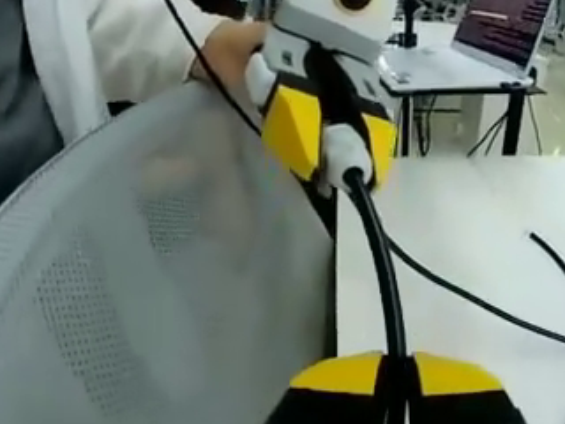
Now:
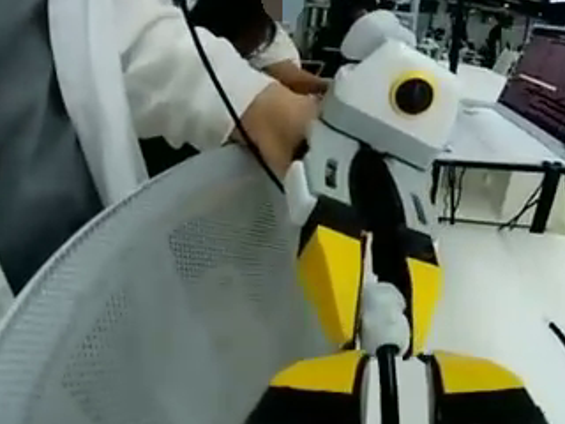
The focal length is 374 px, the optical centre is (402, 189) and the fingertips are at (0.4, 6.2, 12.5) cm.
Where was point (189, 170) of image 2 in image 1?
[152, 106]
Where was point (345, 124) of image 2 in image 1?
[295, 25]
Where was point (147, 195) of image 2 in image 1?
[111, 128]
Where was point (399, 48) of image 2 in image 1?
out of view
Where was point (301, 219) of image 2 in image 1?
[263, 96]
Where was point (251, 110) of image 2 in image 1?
[210, 40]
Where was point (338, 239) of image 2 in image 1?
[298, 95]
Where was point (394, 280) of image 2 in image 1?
[352, 124]
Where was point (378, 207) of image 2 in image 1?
[332, 82]
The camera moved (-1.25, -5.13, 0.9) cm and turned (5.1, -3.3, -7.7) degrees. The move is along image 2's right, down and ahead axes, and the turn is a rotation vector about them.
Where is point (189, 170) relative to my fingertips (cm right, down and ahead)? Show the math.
In image 1: (152, 106)
Lens distortion: too large to triangulate
Estimated depth ≈ 23.1 cm
Right of the camera ≈ -14.9 cm
Down from the camera ≈ -1.3 cm
From the fingertips = (right, down, depth) - fingertips = (-14.9, -1.3, 23.1) - (0.4, 6.2, 12.5) = (-15.3, -7.5, 10.6) cm
Between the fingers? no
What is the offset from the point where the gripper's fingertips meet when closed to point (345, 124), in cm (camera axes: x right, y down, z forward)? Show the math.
In image 1: (295, 25)
Lens distortion: too large to triangulate
Estimated depth ≈ 20.8 cm
Right of the camera = (x - centre x) × depth / focal length = (345 - 402) × 20.8 / 374 = -3.2 cm
Down from the camera = (y - centre y) × depth / focal length = (124 - 189) × 20.8 / 374 = -3.6 cm
From the fingertips = (right, down, depth) - fingertips = (-3.2, -3.6, 20.8) - (0.4, 6.2, 12.5) = (-3.6, -9.8, 8.3) cm
Between the fingers? no
